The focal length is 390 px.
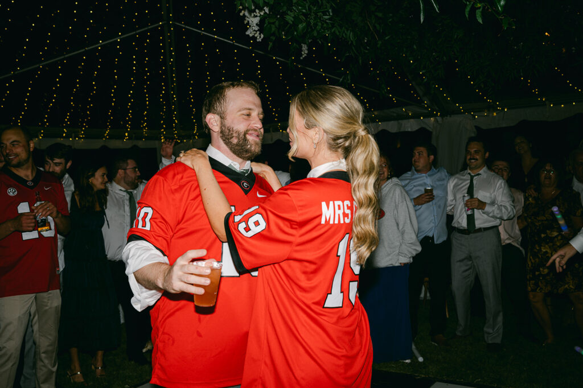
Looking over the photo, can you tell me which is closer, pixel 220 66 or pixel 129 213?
pixel 129 213

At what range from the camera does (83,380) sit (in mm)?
3904

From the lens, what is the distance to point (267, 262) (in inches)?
57.2

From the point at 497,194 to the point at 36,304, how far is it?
477cm

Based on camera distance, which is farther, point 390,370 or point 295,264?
point 390,370

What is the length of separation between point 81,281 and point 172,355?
2.92 metres

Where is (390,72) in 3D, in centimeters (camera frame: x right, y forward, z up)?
(114, 450, 140)

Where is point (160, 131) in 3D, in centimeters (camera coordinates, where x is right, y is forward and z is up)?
(-301, 900, 145)

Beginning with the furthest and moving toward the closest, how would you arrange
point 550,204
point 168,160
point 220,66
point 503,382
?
1. point 220,66
2. point 168,160
3. point 550,204
4. point 503,382

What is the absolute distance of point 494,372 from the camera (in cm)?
396

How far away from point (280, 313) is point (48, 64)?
5.61 meters

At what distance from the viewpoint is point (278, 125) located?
779 centimetres

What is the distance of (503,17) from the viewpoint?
6.53ft

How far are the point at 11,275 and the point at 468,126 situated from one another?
5.96 m

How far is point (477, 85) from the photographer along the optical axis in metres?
4.08

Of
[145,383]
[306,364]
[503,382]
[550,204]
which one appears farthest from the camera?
[550,204]

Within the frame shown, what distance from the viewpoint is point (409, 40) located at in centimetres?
355

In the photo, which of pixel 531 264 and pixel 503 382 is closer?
pixel 503 382

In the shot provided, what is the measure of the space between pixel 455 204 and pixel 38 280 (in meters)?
4.41

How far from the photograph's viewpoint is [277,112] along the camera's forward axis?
757 cm

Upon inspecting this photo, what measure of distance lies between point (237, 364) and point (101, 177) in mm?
3142

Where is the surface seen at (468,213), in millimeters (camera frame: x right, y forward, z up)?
(2058, 4535, -228)

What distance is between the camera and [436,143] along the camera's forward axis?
20.6 ft
